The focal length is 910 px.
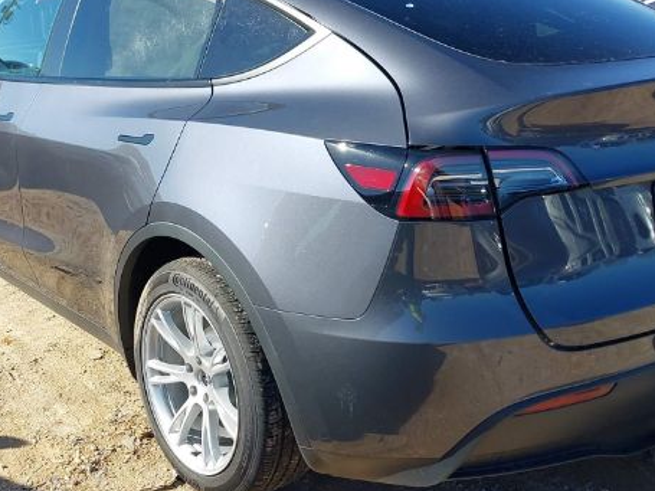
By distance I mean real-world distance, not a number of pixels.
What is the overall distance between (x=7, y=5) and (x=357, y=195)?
2.51 meters

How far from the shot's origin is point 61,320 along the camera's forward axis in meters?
4.37

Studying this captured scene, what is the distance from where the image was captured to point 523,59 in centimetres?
244

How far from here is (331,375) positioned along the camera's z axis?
7.72 ft

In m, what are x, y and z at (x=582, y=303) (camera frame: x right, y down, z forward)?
(0.61, 0.14, 2.28)

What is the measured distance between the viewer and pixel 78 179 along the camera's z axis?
3153mm

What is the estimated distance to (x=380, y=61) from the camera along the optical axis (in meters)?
2.41

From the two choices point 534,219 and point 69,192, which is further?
point 69,192

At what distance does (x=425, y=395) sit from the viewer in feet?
7.45

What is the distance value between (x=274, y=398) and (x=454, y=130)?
0.90m

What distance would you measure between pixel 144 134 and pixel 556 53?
1265mm

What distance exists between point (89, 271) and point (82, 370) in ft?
2.61

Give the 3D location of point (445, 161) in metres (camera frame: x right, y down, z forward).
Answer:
(0.28, -0.20, 2.21)

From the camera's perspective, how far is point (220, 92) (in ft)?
8.86

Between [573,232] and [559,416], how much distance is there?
1.50ft

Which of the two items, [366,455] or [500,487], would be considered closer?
[366,455]

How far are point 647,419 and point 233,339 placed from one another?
1120 millimetres

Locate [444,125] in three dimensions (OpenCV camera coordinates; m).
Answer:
(0.28, -0.29, 2.23)

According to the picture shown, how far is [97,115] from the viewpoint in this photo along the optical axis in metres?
3.11

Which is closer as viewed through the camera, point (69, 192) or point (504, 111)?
point (504, 111)

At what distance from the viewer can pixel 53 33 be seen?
352 centimetres
